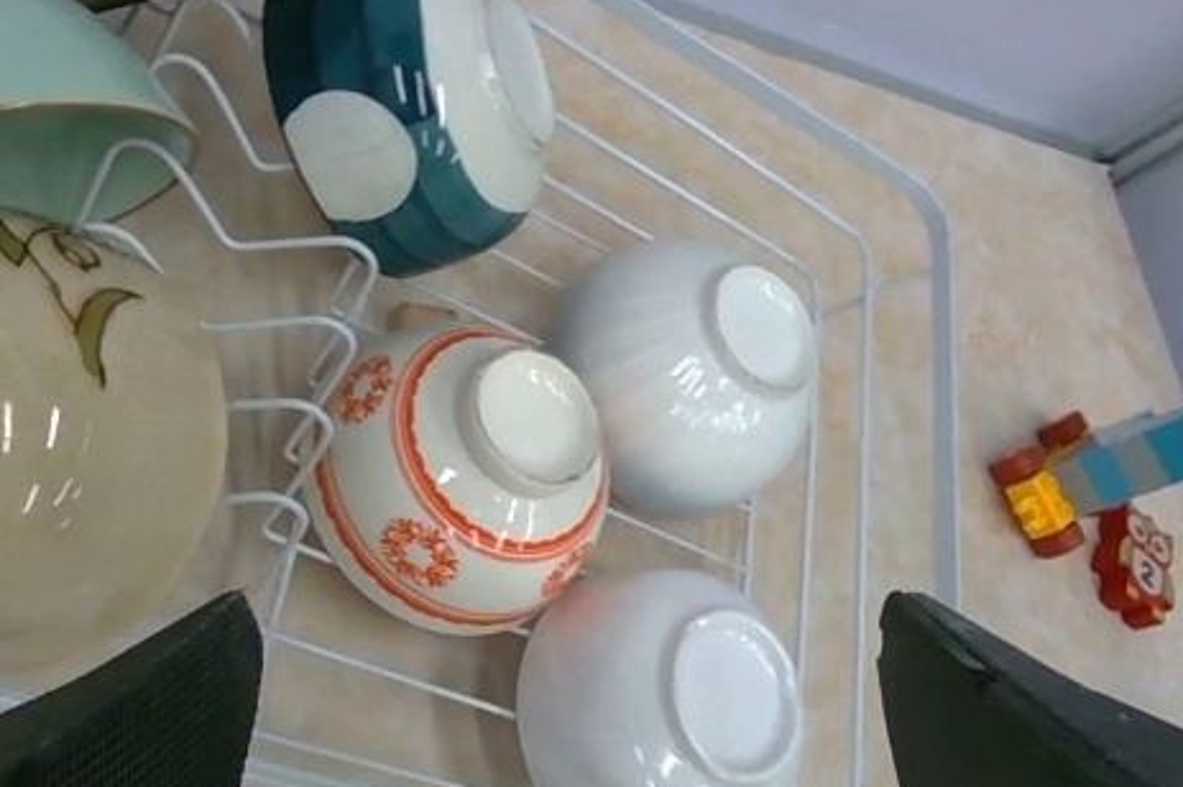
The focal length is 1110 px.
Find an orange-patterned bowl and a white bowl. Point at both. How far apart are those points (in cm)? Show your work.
Orange-patterned bowl: at (458, 484), depth ≈ 34.3 cm
White bowl: at (652, 693), depth ≈ 35.6 cm
Gap in the image plane ≈ 9.1 cm
Depth gap = 35.6 - 34.3 = 1.3 cm
Distance = √(gap in the image plane² + depth gap²) = √(9.1² + 1.3²) = 9.2 cm
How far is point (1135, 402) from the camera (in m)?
0.757
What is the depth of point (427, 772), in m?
0.386
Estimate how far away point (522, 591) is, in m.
0.364
